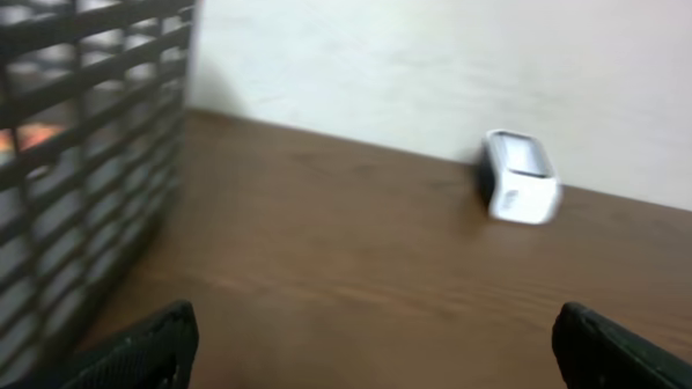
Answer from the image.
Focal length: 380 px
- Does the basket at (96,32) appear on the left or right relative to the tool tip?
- Left.
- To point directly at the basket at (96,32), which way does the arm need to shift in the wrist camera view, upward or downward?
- Up.
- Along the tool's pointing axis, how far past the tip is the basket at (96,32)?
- 10.8 cm.
